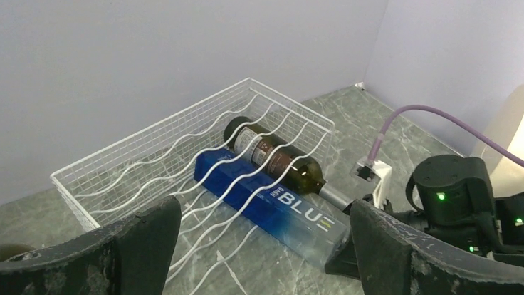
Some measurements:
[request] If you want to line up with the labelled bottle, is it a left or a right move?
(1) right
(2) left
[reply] 1
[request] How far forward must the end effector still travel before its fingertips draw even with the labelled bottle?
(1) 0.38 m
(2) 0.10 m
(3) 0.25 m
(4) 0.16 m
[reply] 3
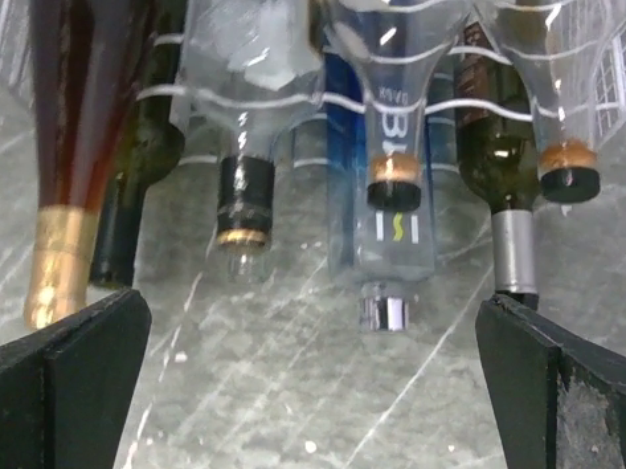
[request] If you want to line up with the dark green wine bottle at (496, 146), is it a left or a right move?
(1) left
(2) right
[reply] 2
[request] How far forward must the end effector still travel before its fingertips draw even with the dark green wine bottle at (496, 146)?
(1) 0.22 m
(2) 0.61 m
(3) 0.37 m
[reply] 1
